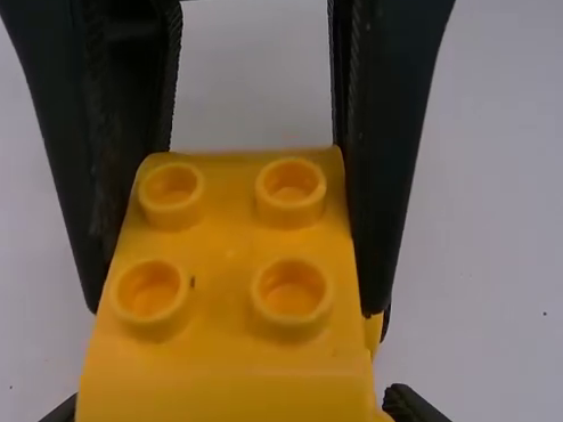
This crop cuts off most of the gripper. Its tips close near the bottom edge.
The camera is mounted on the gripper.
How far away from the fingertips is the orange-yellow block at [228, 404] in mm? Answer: about 49 mm
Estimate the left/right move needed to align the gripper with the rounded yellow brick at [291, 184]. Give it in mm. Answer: right: 8 mm
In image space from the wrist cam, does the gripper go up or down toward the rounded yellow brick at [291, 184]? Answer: up
